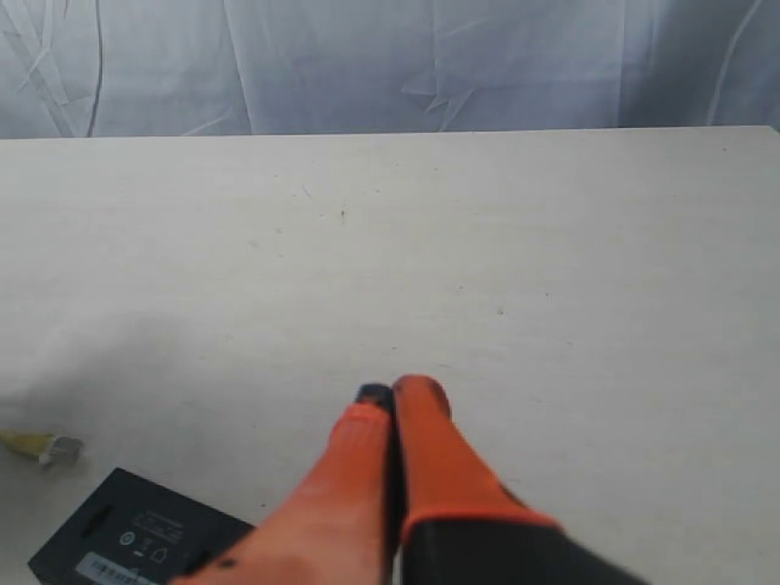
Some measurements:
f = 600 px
### How far does the arm still need to advance before the fingertips are even with the black network box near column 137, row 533, in centimetres? Digits only.
11.2

### The black network box, relative to the gripper: left side or right side?
left

### From the end effector's own viewpoint, up or down to point at the black network box?
down

